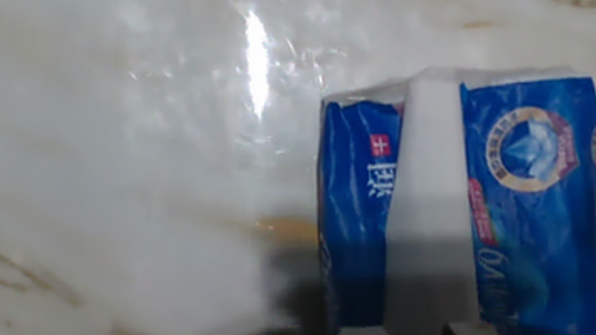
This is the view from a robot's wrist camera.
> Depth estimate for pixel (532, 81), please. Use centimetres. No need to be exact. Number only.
27
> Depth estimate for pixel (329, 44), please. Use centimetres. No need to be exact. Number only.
31
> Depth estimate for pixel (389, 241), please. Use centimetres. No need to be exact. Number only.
28
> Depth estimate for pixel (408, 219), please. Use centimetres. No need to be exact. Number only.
27
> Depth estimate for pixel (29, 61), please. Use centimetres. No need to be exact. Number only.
31
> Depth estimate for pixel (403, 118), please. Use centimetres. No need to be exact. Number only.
28
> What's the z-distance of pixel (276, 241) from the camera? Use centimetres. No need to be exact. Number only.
31
